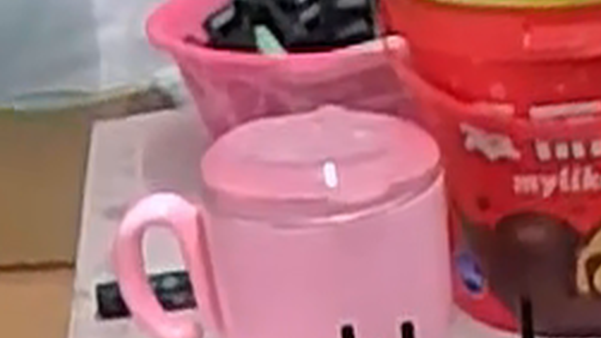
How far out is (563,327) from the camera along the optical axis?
56.0cm

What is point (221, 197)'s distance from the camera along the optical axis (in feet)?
1.61

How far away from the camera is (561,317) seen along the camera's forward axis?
0.56 m

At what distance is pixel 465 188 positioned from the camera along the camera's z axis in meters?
0.56

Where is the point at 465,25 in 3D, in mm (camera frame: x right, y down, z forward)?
(56, -49, 530)

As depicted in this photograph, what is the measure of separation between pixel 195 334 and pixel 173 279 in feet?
0.23

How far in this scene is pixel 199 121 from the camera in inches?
30.14

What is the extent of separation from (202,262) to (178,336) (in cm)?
3.8

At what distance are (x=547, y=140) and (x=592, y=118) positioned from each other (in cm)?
1.7

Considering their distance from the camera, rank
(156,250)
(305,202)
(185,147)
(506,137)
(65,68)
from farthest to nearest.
(65,68) > (185,147) > (156,250) > (506,137) > (305,202)

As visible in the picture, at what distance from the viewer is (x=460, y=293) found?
58.5 cm

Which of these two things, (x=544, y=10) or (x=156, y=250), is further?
(x=156, y=250)

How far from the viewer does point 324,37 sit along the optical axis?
2.397ft

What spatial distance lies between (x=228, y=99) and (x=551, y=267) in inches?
8.93

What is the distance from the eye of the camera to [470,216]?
0.56m

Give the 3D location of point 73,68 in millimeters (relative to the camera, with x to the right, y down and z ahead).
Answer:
(-246, -109, 1707)

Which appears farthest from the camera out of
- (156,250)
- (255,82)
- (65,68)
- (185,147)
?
(65,68)

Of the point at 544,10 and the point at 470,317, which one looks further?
the point at 470,317

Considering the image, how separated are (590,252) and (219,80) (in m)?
0.23

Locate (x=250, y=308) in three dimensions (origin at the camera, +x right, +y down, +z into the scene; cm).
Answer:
(-1.7, 4.7, 53.2)

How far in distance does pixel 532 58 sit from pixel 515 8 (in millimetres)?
18

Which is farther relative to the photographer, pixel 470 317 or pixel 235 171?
pixel 470 317

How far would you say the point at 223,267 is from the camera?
521 millimetres
